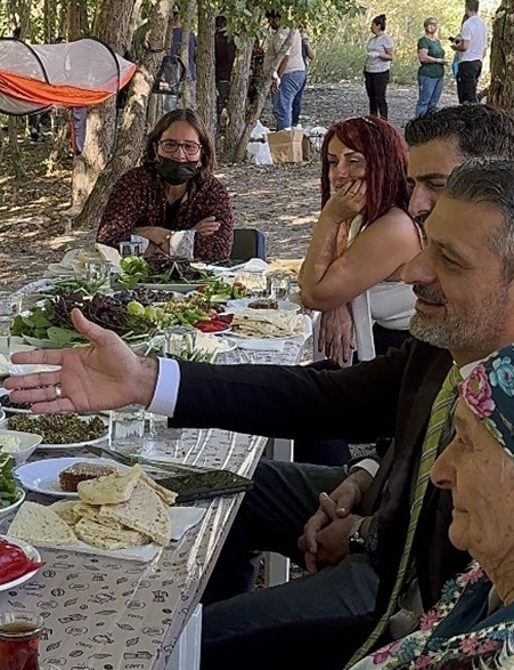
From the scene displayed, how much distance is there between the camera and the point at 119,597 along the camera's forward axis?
2.37m

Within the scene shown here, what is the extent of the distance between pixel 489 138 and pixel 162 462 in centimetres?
141

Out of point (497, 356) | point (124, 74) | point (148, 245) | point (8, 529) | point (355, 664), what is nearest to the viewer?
point (497, 356)

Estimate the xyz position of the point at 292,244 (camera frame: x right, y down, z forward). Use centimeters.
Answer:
(31, -80, 1159)

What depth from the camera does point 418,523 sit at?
2.65 m

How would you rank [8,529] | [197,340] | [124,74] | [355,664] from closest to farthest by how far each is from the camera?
[355,664], [8,529], [197,340], [124,74]

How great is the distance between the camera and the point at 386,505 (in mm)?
3041

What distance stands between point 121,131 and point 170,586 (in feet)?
32.1

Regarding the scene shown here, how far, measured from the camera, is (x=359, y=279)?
496 centimetres

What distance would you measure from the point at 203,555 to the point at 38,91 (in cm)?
837

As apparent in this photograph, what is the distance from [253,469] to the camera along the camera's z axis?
3564 mm

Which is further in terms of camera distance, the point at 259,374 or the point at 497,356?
the point at 259,374

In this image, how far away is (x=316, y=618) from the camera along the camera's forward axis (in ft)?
10.1

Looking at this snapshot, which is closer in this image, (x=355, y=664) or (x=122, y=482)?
(x=355, y=664)

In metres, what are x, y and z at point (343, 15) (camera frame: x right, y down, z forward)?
(1.27, -4.70, 19.39)

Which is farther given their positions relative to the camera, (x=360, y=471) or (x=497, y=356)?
(x=360, y=471)

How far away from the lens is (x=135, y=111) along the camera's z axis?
1196 centimetres

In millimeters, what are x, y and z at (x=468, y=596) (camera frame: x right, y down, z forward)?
(320, 395, 1953)

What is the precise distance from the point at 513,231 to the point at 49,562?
1.11 metres

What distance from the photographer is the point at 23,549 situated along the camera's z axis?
2.44 metres

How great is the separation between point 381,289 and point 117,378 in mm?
2199

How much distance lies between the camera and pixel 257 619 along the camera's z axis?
309 centimetres

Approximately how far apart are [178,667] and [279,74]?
57.8ft
